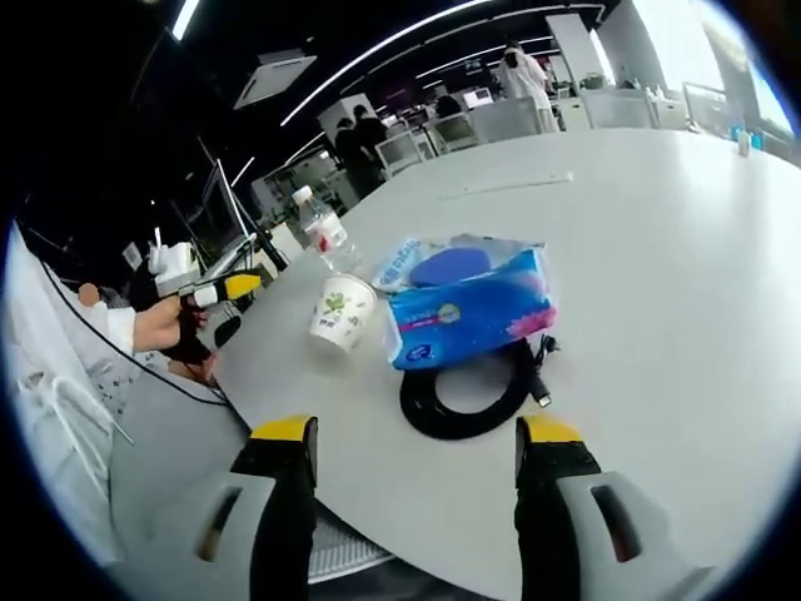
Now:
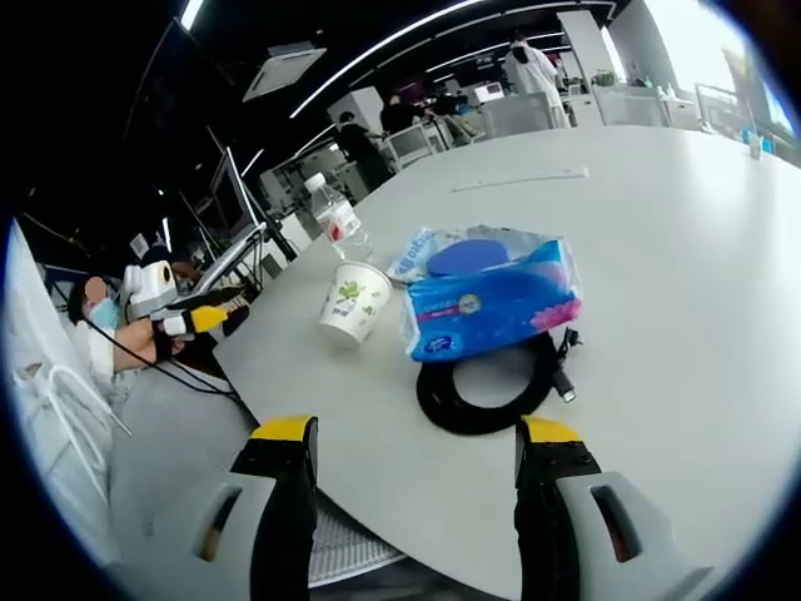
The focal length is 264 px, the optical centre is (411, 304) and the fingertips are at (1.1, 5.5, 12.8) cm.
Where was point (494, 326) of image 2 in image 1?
[473, 334]
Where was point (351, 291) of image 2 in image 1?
[337, 303]
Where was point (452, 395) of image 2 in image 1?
[434, 401]
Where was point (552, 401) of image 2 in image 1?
[529, 406]
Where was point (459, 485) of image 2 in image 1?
[443, 488]
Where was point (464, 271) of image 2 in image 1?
[447, 280]
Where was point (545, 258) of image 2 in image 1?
[522, 267]
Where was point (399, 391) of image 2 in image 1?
[384, 398]
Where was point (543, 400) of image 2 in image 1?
[521, 405]
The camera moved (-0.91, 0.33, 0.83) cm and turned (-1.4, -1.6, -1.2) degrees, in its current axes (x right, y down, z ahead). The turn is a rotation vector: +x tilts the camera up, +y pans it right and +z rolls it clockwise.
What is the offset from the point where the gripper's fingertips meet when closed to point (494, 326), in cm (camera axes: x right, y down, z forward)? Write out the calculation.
In image 1: (473, 334)
Lens distortion: too large to triangulate
Depth by eye ≈ 18.0 cm
Right of the camera ≈ 5.9 cm
Down from the camera ≈ 1.6 cm
Offset = (right, down, depth) - fingertips = (5.9, 1.6, 18.0) - (1.1, 5.5, 12.8) = (4.8, -3.9, 5.2) cm
Would closing now pinch that exact spot? no
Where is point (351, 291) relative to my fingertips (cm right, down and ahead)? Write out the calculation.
In image 1: (337, 303)
Lens distortion: small
Corrected for the turn = (337, 303) rotated by (1.4, 1.6, 1.2) degrees = (345, 295)
Disparity in x = 345 - 351 = -6 px, too small to triangulate
Depth by eye ≈ 27.2 cm
Right of the camera = (x - centre x) * depth / focal length = (351 - 411) * 27.2 / 264 = -6.2 cm
Down from the camera = (y - centre y) * depth / focal length = (291 - 304) * 27.2 / 264 = -1.3 cm
Offset = (right, down, depth) - fingertips = (-6.2, -1.3, 27.2) - (1.1, 5.5, 12.8) = (-7.3, -6.8, 14.4) cm
Would closing now pinch that exact spot? no
